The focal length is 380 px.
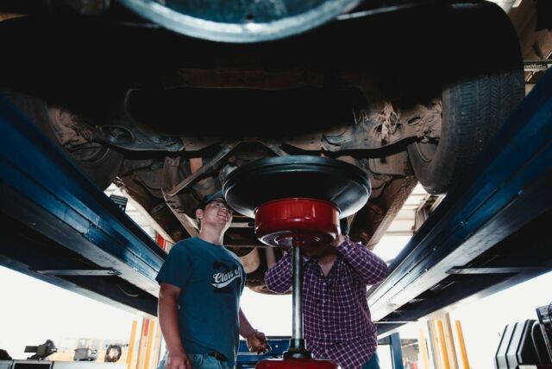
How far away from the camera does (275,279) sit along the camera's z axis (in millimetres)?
1095

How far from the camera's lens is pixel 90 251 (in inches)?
45.8

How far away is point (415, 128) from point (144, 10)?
1170mm

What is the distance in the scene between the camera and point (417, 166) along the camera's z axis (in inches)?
57.9

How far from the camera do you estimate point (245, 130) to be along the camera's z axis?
159cm

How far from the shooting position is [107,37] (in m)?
1.16

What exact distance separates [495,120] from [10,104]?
1237 millimetres

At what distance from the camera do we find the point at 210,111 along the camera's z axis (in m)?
1.65

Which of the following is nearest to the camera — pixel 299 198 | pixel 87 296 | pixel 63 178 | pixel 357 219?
pixel 299 198

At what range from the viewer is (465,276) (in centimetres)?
139

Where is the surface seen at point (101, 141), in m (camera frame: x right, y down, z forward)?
(-0.69, -0.17, 1.48)

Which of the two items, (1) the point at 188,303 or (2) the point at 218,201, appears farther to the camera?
(2) the point at 218,201

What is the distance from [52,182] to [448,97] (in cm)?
111

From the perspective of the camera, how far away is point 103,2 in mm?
432

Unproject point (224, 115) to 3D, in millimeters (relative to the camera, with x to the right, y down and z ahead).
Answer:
(-222, -299, 1631)

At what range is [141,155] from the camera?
1.65 meters

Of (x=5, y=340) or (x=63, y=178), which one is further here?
(x=5, y=340)

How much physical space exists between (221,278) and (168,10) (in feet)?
3.16

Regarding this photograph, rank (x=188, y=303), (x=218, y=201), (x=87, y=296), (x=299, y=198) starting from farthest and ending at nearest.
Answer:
(x=87, y=296)
(x=218, y=201)
(x=188, y=303)
(x=299, y=198)

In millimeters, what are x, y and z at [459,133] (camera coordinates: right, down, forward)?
(560, -156, 1152)

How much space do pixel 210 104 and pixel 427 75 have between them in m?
0.88

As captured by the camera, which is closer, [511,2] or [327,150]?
[327,150]

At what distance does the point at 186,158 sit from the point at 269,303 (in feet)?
13.0
